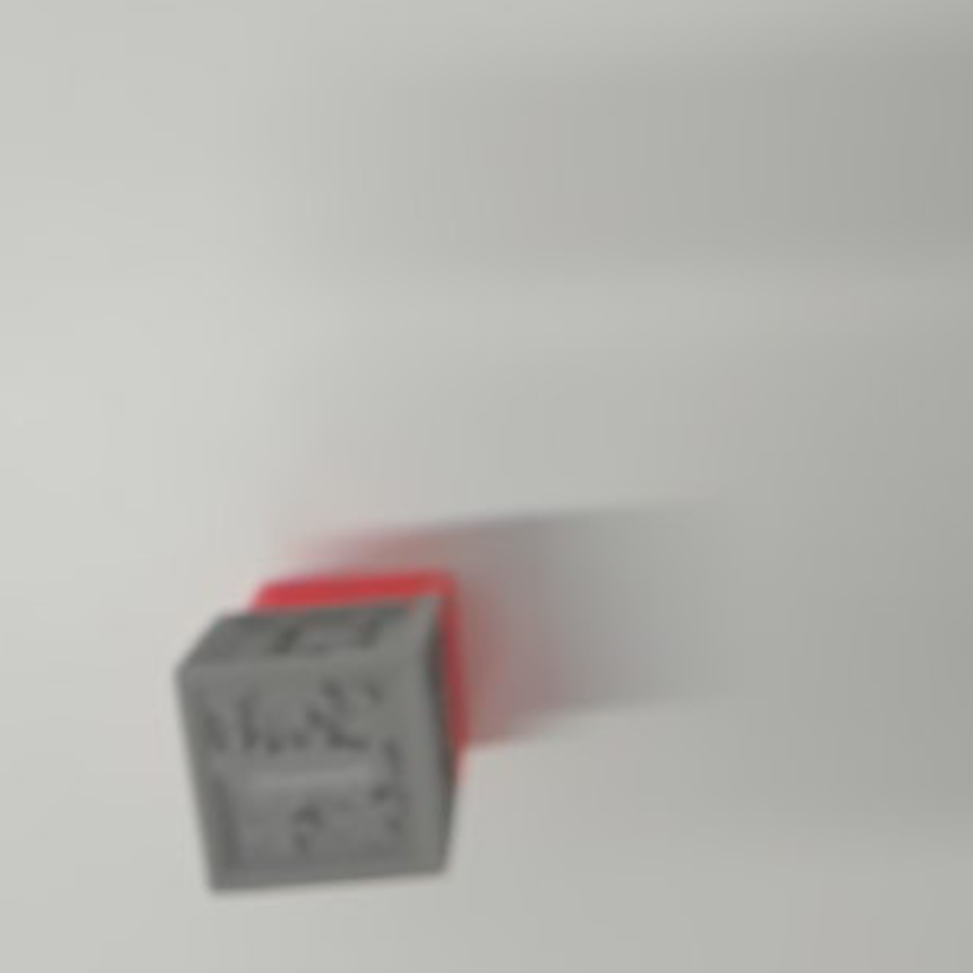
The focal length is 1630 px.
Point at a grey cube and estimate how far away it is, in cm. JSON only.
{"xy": [314, 707], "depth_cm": 35.9}
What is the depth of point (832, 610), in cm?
45.9
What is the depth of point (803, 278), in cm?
43.8
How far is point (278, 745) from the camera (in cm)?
36.2
